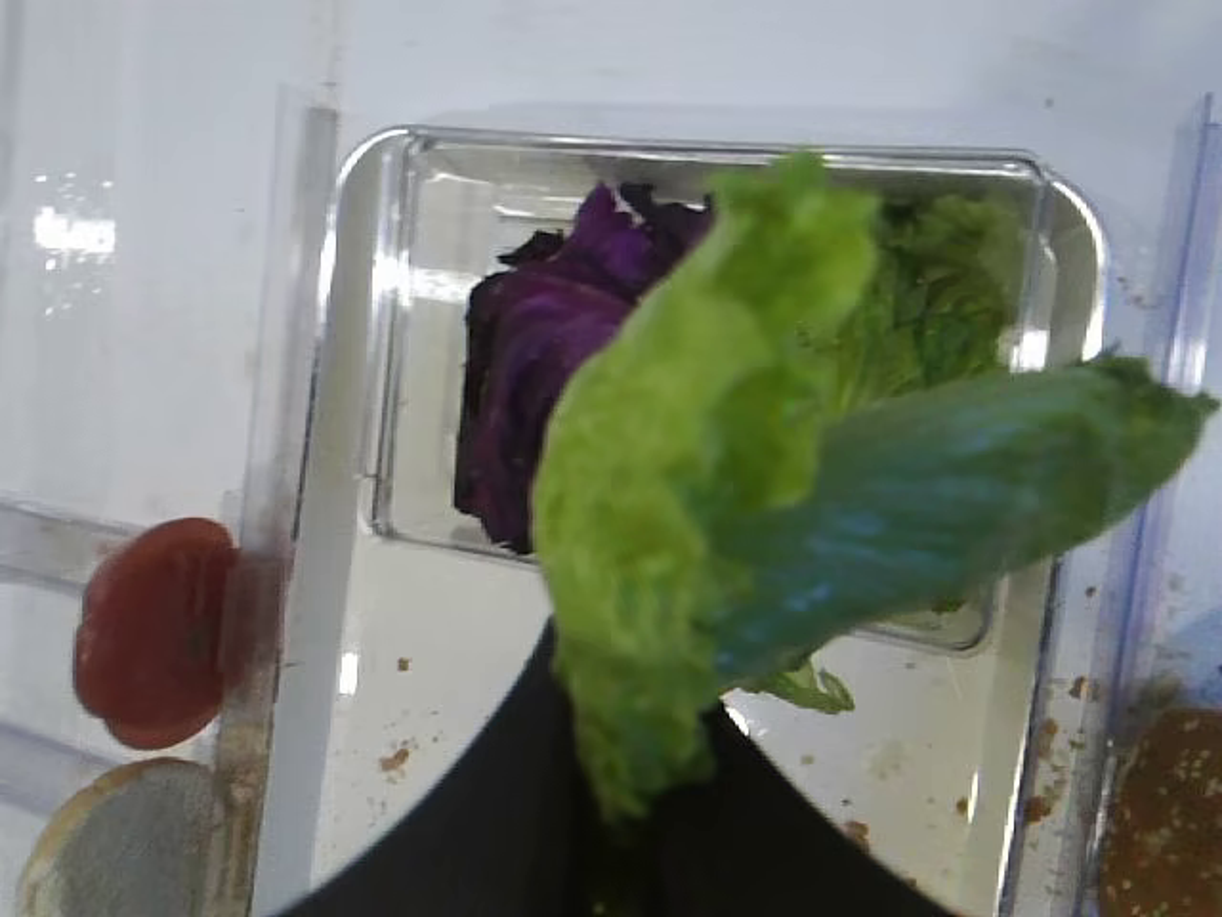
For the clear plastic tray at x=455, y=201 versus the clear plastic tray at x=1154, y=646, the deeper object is the clear plastic tray at x=455, y=201.
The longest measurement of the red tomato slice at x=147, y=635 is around 80 millimetres.
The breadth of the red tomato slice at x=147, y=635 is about 47 millimetres.
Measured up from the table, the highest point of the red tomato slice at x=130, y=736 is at 50 millimetres.
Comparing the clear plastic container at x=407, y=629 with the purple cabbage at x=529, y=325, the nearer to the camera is the purple cabbage.
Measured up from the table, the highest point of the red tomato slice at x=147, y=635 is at 70 millimetres.
